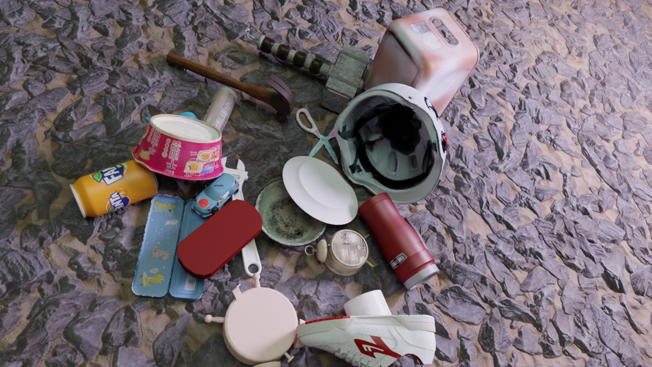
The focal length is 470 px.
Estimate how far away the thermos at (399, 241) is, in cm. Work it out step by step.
Edges: (371, 197), (425, 281)
Physical span across the view ≈ 21.4 cm
Span in pixels = sqrt((425 - 371)^2 + (281 - 197)^2) = 100 px
Depth = focal length * physical span / span in pixels = 470 * 21.4 / 100 = 100.6 cm
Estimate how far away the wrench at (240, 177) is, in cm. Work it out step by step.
Edges: (226, 157), (251, 277)
Physical span across the view ≈ 25.2 cm
Span in pixels = sqrt((251 - 226)^2 + (277 - 157)^2) = 123 px
Depth = focal length * physical span / span in pixels = 470 * 25.2 / 123 = 96.3 cm
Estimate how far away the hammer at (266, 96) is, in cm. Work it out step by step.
Edges: (169, 52), (288, 114)
Physical span across the view ≈ 31.5 cm
Span in pixels = sqrt((288 - 169)^2 + (114 - 52)^2) = 134 px
Depth = focal length * physical span / span in pixels = 470 * 31.5 / 134 = 110.5 cm
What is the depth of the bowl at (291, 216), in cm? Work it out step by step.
Edges: (262, 187), (316, 241)
Physical span across the view ≈ 15.8 cm
Span in pixels = sqrt((316 - 262)^2 + (241 - 187)^2) = 76 px
Depth = focal length * physical span / span in pixels = 470 * 15.8 / 76 = 97.7 cm
